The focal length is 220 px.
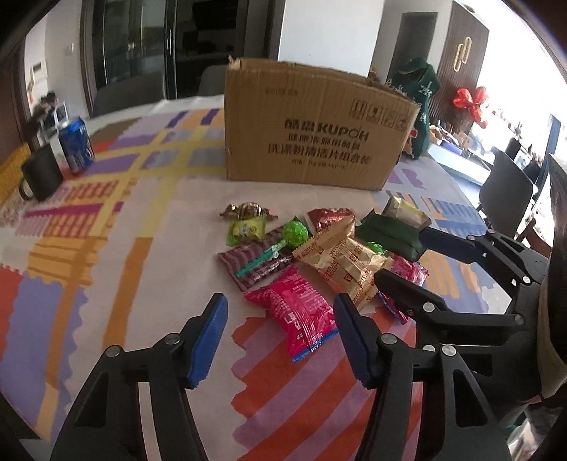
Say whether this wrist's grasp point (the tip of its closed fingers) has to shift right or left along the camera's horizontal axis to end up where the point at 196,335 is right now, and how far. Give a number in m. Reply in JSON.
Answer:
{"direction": "left", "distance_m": 0.034}

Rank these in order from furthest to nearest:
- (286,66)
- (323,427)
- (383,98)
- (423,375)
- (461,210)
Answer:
(461,210), (286,66), (383,98), (323,427), (423,375)

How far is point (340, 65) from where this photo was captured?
1032 millimetres

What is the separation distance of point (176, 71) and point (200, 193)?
1.556 metres

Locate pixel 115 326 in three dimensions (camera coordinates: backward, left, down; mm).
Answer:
(-144, 150, 78)

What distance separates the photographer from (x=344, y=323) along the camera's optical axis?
9.7 centimetres

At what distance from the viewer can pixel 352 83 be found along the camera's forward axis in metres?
0.177

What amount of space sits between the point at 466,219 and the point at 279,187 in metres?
0.368

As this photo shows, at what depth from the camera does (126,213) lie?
0.750ft

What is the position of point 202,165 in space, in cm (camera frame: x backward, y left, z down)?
(-30.3, 12.0, -11.6)

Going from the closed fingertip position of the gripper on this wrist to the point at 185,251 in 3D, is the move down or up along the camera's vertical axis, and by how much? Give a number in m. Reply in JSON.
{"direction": "up", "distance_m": 0.024}

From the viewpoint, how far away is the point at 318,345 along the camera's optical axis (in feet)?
0.491

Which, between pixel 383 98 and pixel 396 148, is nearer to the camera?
pixel 383 98

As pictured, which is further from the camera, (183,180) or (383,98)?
(183,180)

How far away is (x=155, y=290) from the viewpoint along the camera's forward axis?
0.174 m

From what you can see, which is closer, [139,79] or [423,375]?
[423,375]

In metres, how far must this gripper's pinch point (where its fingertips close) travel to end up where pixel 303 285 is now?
0.043

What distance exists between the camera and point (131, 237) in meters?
0.207

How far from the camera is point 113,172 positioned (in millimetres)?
284

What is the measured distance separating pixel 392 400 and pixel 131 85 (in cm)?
106.9

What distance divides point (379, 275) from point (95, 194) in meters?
0.389

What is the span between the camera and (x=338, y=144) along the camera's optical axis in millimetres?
241

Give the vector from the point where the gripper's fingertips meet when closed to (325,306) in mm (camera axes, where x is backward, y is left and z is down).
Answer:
(-29, -35, 16)

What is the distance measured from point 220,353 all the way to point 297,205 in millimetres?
188

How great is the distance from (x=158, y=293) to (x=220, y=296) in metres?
0.106

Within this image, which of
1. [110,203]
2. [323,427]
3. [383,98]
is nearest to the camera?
[323,427]

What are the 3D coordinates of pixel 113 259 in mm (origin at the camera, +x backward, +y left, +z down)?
(-186, 183, 20)
